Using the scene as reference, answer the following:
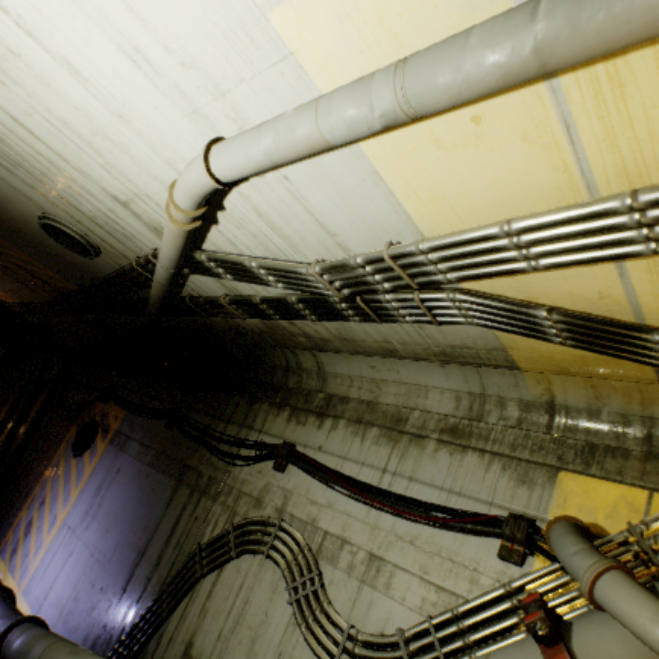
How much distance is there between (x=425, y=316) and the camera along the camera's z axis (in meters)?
4.06

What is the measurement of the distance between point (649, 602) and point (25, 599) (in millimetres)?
9477

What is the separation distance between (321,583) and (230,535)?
5.26 ft

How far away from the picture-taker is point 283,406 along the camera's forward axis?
267 inches

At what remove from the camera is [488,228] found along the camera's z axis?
9.29 ft

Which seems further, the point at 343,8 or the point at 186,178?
the point at 186,178

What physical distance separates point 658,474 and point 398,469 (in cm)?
225

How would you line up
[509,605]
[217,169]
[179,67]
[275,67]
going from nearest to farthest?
1. [275,67]
2. [179,67]
3. [217,169]
4. [509,605]

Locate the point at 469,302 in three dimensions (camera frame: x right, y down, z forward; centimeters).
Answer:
(101, -18, 361)

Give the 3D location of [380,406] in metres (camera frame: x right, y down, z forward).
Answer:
(0.58, 0.92, 5.76)

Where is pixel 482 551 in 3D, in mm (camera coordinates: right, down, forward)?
(1305, 1931, 4216)

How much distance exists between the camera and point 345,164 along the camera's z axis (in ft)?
9.90

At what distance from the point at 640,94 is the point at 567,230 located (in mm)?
705

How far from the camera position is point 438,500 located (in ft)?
15.4

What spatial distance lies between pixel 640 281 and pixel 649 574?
211cm

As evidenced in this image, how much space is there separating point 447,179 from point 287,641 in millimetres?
4595

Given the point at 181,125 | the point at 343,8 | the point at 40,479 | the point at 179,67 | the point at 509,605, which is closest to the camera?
the point at 343,8

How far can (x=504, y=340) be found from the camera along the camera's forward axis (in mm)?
4140

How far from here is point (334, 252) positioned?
3.98 m

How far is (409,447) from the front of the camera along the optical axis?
5.22 metres

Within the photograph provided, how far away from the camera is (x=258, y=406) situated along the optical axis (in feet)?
23.3

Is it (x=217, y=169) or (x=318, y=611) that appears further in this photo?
(x=318, y=611)
